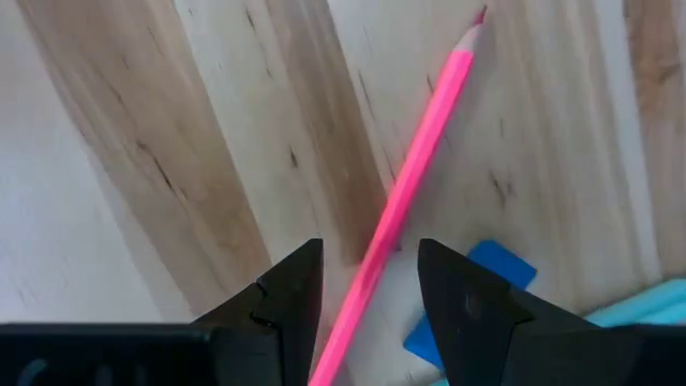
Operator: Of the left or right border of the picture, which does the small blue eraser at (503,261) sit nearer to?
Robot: right
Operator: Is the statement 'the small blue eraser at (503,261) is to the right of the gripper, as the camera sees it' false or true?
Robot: true
